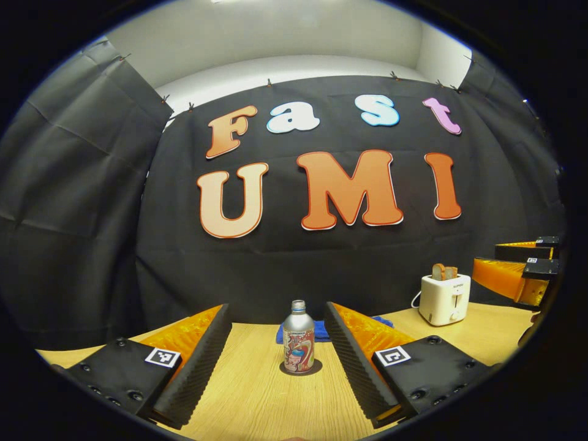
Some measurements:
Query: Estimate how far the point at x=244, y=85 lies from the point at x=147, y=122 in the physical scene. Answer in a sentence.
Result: The segment joining the point at x=147, y=122 and the point at x=244, y=85 has a length of 70.9 cm.
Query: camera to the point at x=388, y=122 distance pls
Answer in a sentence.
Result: By my estimate, the point at x=388, y=122 is 70.8 cm from the camera.
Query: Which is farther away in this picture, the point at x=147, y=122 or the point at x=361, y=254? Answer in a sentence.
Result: Of the point at x=147, y=122 and the point at x=361, y=254, the more remote from the camera is the point at x=147, y=122.
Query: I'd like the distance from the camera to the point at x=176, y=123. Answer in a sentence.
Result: The range from the camera to the point at x=176, y=123 is 94.0 cm.
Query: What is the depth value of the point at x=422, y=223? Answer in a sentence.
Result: By my estimate, the point at x=422, y=223 is 62.3 cm from the camera.
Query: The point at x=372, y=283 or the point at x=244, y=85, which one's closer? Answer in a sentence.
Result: Of the point at x=244, y=85 and the point at x=372, y=283, the shallower in depth is the point at x=372, y=283.
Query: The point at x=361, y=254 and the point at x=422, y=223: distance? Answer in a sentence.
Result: The straight-line distance between the point at x=361, y=254 and the point at x=422, y=223 is 28.5 cm.
